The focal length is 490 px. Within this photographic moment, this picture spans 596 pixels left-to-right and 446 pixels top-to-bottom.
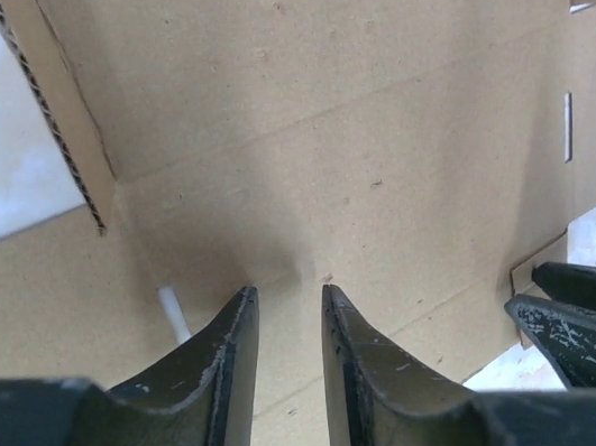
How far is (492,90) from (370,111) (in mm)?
54

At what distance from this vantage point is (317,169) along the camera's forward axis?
15.0 cm

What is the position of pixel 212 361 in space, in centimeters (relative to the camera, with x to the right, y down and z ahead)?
(-1.5, 2.5, 8.6)

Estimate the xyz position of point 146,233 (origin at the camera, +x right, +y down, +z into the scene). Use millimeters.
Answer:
(-41, 3, 129)

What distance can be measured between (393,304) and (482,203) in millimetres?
53

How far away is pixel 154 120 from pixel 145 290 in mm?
46

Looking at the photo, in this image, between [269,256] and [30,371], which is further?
[269,256]

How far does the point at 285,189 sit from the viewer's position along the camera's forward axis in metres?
0.147

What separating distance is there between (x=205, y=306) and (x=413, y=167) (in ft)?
0.276

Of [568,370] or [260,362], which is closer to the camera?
[260,362]

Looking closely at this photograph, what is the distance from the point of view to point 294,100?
5.53 inches

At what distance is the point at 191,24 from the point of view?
0.397 feet

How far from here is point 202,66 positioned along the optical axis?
0.125 m

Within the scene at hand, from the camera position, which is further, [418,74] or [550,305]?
[550,305]

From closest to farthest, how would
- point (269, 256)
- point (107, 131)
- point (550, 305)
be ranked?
point (107, 131), point (269, 256), point (550, 305)

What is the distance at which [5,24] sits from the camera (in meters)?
0.103

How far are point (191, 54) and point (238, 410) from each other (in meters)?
0.086

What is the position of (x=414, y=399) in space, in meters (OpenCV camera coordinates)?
(0.016, 0.024, 0.066)

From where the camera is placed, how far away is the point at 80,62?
0.365 feet

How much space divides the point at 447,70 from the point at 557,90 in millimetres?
60

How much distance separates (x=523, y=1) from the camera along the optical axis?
172 mm

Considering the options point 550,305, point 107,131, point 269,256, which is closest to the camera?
point 107,131

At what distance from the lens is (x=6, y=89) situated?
106 mm
